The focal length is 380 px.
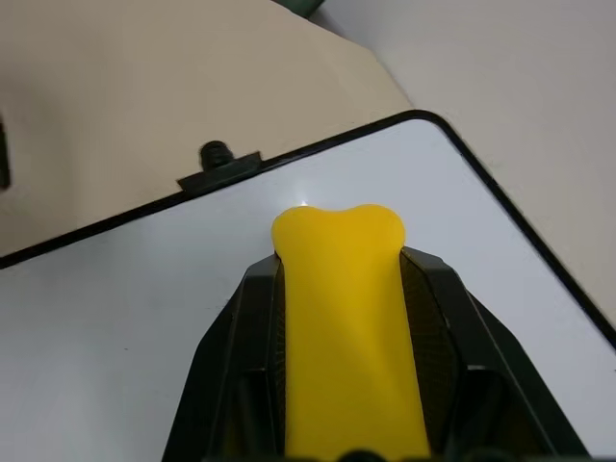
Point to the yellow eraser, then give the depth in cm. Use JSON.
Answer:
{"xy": [342, 319], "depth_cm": 8.7}

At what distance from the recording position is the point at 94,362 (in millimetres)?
108

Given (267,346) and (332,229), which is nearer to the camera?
(267,346)

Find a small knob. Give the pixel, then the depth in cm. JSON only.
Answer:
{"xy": [219, 155], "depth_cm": 13.4}

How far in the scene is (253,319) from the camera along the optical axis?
0.071 metres

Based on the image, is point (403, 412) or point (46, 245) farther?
point (46, 245)

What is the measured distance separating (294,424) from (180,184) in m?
0.087

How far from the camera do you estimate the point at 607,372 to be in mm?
102

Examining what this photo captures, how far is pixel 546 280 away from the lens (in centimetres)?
11.0

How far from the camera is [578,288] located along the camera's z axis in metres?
0.110

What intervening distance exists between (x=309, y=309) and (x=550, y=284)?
0.242 feet

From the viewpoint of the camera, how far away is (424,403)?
75 millimetres

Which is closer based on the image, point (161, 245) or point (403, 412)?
point (403, 412)

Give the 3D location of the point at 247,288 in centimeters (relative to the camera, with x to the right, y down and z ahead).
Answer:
(-1.2, 1.2, 8.1)

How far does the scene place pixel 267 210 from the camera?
130mm

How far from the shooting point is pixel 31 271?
0.383ft

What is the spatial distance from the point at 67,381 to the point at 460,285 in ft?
0.353

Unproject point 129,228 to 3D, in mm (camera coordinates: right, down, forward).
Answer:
(-57, -1, 125)

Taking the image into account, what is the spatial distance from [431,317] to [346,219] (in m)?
0.039
